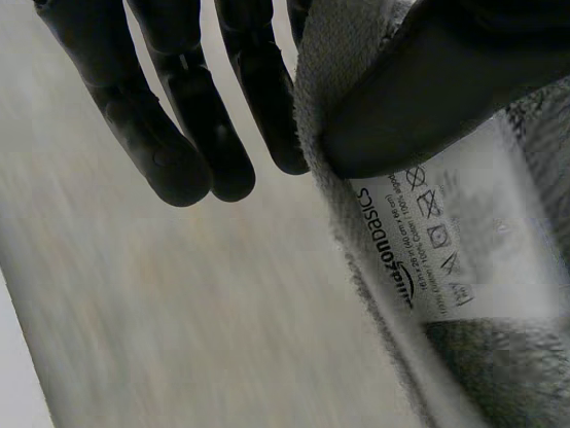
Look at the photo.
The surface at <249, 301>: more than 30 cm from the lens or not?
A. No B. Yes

B. Yes

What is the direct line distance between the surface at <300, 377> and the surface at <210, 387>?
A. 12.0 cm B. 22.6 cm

A. 12.0 cm

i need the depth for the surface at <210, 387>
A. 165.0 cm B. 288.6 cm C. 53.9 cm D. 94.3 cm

C. 53.9 cm

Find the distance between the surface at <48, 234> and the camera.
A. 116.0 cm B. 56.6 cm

B. 56.6 cm

